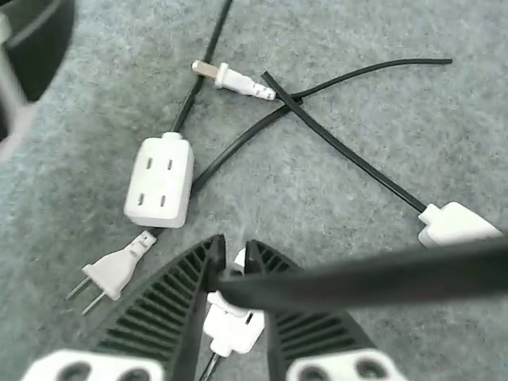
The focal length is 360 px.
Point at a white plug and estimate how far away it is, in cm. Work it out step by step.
Position in the image: (163, 171)
Opposite edges: (152, 226), (168, 133)
Size in pixels = √((168 − 152)² + (226 − 133)²) = 94 px
True size ≈ 5.8 cm
Distance from the camera = focal length × true size ÷ size in pixels = 360 × 5.8 ÷ 94 = 22.2 cm
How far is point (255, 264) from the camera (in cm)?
11.7
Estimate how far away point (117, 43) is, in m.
0.246
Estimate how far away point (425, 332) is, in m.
0.206
